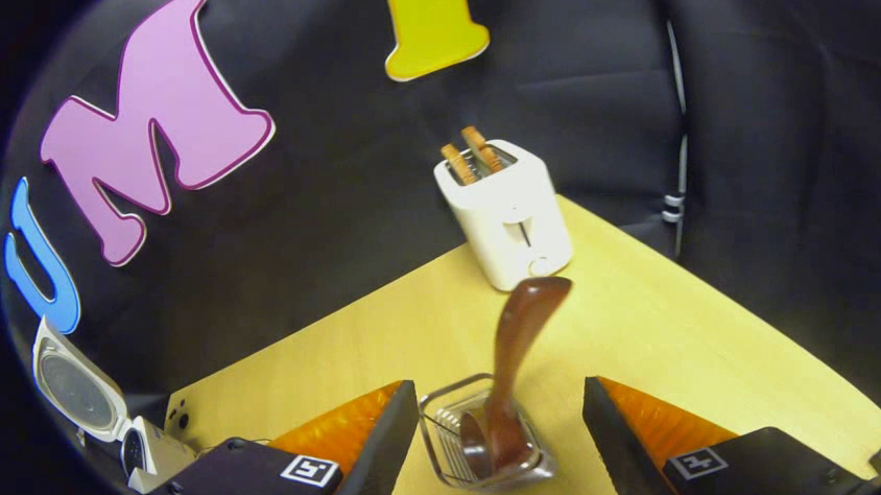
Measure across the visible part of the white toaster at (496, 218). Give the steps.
Actual size: about 12.0 cm
Endpoints: (464, 233), (555, 192)
Size in the image = sqrt((555 - 464)^2 + (233 - 192)^2) = 100 px
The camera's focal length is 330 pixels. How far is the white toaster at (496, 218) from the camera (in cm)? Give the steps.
Distance = focal length * actual size / size in the image = 330 * 12.0 / 100 = 39.6 cm
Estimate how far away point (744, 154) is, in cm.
38.3
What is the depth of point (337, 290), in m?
0.526
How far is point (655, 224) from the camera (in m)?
0.639
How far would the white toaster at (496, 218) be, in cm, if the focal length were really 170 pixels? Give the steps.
Distance = focal length * actual size / size in the image = 170 * 12.0 / 100 = 20.4 cm
